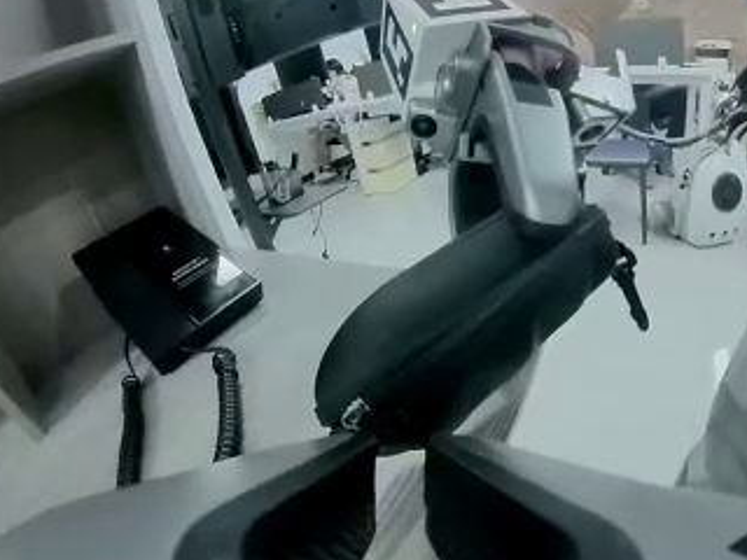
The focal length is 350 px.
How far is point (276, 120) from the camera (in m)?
3.126
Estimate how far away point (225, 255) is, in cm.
33.7
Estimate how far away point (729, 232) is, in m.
1.334
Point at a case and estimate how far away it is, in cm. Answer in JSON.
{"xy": [477, 325], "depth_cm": 11.1}
